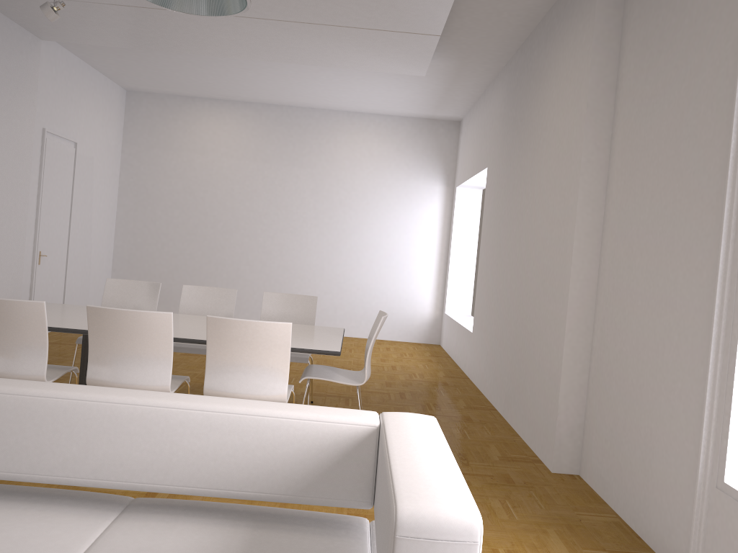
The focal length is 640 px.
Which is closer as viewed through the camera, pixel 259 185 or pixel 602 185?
pixel 602 185

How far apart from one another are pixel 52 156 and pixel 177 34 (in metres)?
2.55

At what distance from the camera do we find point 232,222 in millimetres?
9912

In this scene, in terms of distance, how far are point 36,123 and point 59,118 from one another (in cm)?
55

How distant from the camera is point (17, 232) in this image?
6768 mm

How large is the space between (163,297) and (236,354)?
6.81 meters

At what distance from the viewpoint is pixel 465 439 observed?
15.9 feet

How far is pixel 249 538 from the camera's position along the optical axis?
1.79m

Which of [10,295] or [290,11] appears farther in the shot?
[10,295]

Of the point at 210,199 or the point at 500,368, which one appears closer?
the point at 500,368

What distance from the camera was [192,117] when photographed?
9.87 meters

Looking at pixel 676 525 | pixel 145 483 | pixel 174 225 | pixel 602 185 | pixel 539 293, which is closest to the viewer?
pixel 145 483

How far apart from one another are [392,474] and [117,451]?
0.88 metres

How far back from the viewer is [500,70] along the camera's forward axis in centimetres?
711

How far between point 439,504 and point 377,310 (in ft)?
28.5

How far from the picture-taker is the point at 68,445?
1.86 metres

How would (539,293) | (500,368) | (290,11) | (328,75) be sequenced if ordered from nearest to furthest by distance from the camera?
(539,293) → (290,11) → (500,368) → (328,75)

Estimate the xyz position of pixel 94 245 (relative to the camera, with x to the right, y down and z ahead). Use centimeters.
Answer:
(-394, -25, 918)

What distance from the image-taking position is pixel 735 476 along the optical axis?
2655mm

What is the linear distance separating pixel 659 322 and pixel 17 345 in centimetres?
348

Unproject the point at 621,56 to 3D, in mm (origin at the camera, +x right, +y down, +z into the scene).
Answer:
(1641, -1343, 4150)

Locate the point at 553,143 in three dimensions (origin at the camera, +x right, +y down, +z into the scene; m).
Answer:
(1.41, -0.91, 4.88)

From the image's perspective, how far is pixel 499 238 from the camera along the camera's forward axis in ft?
21.1
